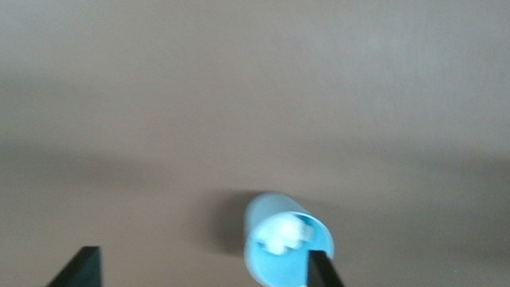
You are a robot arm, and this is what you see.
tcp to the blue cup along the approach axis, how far About 18.9 centimeters
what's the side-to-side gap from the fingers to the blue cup 6.4 centimeters to the right
